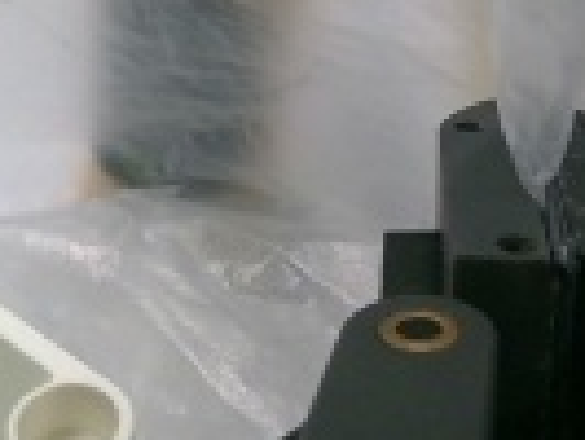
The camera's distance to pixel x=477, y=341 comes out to 73 mm.
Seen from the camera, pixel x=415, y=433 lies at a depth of 64 mm.
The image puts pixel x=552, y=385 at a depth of 85 mm.
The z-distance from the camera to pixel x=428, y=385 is 69 mm.
